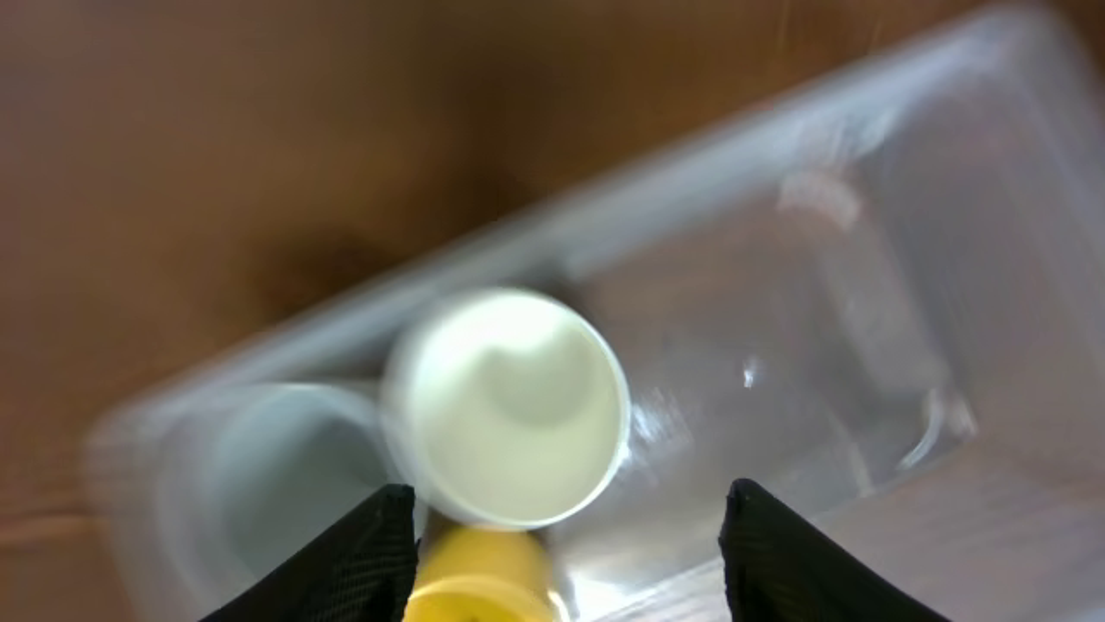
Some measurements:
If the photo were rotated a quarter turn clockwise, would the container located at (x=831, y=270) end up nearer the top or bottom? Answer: Bottom
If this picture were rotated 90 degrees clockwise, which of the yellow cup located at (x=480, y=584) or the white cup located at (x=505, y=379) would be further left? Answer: The yellow cup
